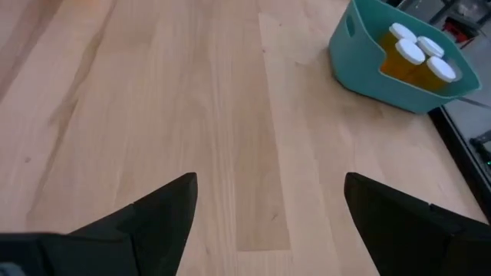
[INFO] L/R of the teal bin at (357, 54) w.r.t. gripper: Right.
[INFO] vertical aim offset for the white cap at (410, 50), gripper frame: 2.0 inches up.
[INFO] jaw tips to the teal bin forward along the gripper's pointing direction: 9.6 inches.
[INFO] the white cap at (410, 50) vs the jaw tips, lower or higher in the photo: Higher.
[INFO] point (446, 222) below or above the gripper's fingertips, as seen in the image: Below.
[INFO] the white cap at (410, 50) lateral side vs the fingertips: Right.
